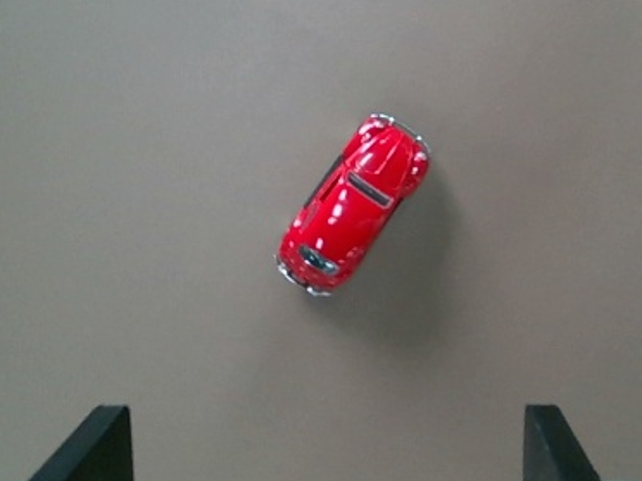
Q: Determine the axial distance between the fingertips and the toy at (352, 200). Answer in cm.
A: 20.5 centimetres.
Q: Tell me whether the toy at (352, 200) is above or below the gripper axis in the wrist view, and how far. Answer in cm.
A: 2.6 centimetres up.
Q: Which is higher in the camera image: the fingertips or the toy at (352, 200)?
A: The toy at (352, 200).
